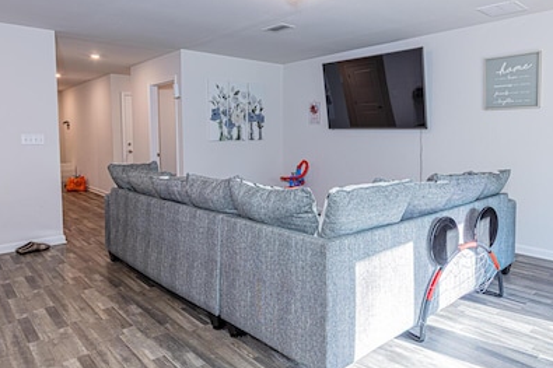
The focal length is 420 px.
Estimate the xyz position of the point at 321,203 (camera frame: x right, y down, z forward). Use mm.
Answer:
(659, 266, 5892)

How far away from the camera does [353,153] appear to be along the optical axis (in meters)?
5.44

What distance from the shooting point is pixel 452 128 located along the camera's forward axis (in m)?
4.25

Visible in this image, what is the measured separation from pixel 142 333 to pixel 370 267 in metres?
1.43

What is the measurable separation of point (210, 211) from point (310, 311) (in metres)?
1.00

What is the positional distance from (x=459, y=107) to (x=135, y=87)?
4.89 meters

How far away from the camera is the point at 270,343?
2.18 metres

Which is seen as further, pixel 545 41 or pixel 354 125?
pixel 354 125

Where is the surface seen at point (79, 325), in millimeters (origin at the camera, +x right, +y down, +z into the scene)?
(-1172, 844, 2736)

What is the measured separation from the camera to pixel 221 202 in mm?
2546

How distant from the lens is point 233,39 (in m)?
4.76

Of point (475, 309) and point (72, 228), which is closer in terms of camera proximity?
point (475, 309)

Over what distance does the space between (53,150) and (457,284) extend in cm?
415

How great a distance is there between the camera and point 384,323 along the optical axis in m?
2.12

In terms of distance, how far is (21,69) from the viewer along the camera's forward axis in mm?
4399

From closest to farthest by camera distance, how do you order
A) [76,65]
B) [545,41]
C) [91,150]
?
[545,41] → [76,65] → [91,150]

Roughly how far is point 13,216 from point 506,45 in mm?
5130

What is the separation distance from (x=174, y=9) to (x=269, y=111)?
9.34 feet

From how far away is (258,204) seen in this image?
2.25 meters

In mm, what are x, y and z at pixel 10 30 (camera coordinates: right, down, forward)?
(-2559, -1515, 4287)

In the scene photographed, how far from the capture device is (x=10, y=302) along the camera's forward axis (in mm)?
3152

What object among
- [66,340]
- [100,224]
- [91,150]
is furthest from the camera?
[91,150]

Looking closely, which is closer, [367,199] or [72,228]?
[367,199]
